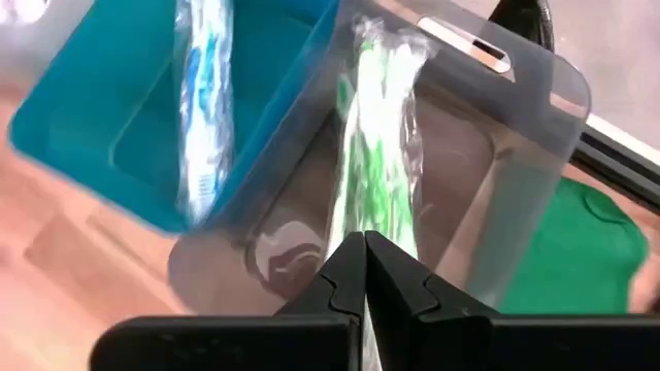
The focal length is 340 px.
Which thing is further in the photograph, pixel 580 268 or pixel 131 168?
pixel 131 168

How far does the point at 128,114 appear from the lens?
0.810ft

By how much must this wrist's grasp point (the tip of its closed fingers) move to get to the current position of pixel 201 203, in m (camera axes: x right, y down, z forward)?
(-0.087, -0.008, 0.079)

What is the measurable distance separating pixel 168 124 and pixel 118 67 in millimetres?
47

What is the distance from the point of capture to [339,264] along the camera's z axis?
3.10 inches

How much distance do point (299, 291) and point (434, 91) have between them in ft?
0.560

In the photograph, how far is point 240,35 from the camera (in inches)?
10.07

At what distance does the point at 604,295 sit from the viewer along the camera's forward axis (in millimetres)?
218

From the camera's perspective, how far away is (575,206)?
228 mm

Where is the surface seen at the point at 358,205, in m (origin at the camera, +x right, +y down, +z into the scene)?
(0.011, 0.010, 0.166)

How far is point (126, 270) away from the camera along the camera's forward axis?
229 mm

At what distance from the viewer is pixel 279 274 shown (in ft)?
0.746

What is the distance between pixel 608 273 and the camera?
0.220 metres

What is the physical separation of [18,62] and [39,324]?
170 millimetres

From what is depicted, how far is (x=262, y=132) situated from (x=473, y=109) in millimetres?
154

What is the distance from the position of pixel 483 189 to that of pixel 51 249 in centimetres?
30.7

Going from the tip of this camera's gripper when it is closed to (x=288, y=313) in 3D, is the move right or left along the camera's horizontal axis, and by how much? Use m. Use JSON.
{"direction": "left", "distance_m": 0.019}

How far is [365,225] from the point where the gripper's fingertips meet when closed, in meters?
0.053

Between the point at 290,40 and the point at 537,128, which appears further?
the point at 290,40

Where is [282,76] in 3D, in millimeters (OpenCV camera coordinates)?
(-41, -82, 251)

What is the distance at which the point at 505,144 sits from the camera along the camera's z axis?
0.783 feet

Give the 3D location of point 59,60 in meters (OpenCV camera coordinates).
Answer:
(-0.158, -0.071, 0.188)

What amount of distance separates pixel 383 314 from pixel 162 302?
201 mm

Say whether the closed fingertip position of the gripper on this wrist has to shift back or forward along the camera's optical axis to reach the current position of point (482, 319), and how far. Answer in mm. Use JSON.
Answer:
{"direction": "back", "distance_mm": 72}
